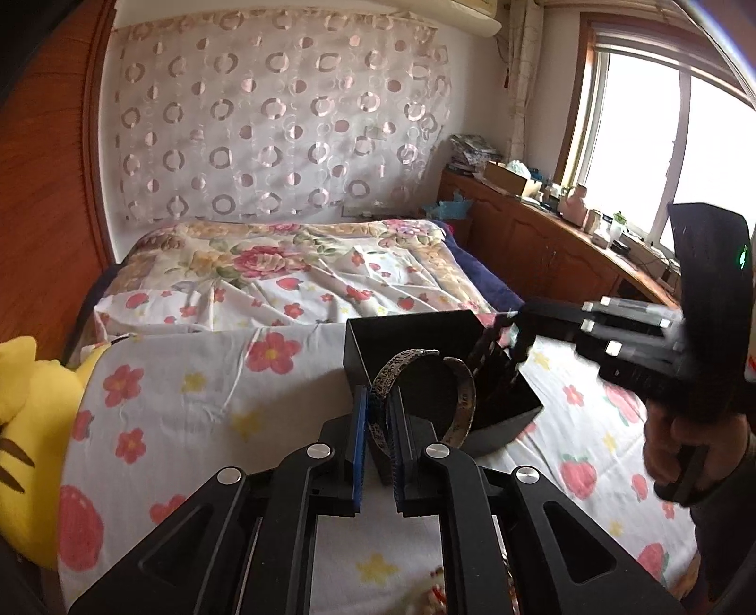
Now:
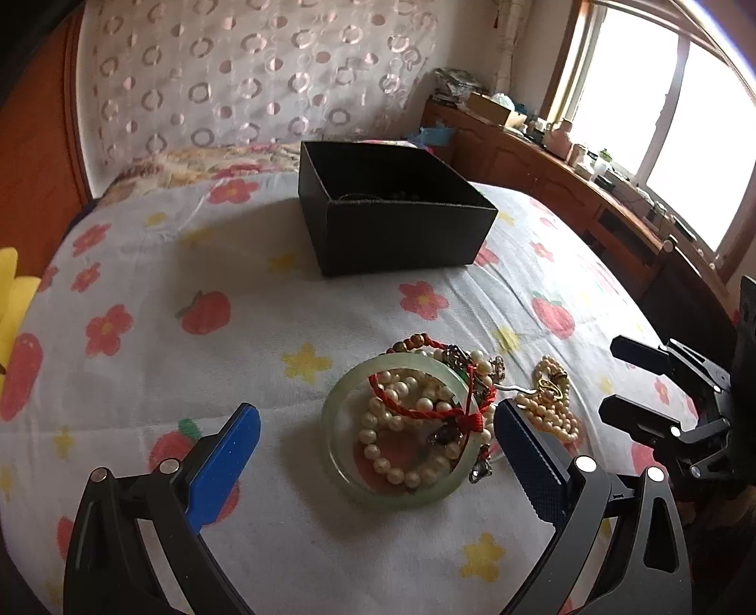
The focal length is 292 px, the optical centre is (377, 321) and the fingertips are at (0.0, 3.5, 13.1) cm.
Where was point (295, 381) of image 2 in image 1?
[369, 585]
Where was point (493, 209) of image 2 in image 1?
[537, 408]
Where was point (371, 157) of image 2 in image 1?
[408, 324]
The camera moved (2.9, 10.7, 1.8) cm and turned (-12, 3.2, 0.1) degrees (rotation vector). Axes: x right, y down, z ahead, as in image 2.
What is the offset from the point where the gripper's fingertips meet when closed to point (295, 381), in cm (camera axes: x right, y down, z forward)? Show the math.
In image 1: (369, 585)
Lens distortion: too large to triangulate
Estimated depth ≈ 14.2 cm
Right of the camera ≈ -4.2 cm
Down from the camera ≈ 3.0 cm
Offset = (right, down, depth) − fingertips = (-4.2, 3.0, 14.2) − (0.0, 3.5, 13.1) = (-4.2, -0.5, 1.1) cm
Between the fingers? maybe
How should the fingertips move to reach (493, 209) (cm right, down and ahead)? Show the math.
In image 1: (537, 408)
Lens distortion: too large to triangulate
Estimated depth ≈ 19.0 cm
Right of the camera ≈ 8.4 cm
Down from the camera ≈ -8.2 cm
Offset = (right, down, depth) − fingertips = (8.4, -8.2, 19.0) − (0.0, 3.5, 13.1) = (8.4, -11.7, 5.9) cm
Between the fingers? no
